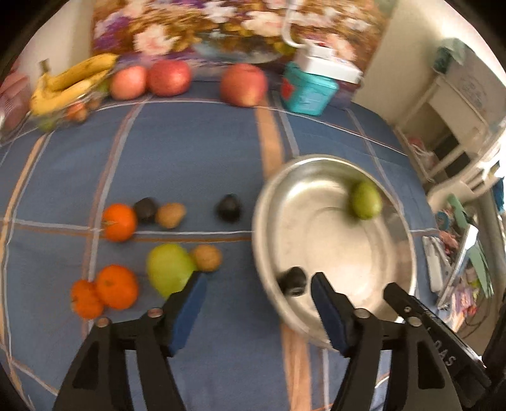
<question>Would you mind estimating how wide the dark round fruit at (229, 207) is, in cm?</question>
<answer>Probably around 2.5cm.</answer>
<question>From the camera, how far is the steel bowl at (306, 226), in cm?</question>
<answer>22.2cm.</answer>
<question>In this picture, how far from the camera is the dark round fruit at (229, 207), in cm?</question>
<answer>Looks like 18.7cm.</answer>
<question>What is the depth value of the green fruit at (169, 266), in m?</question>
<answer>It's roughly 0.138m from the lens.</answer>
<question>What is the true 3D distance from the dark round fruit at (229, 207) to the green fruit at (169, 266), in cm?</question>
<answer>Close to 8.1cm.</answer>
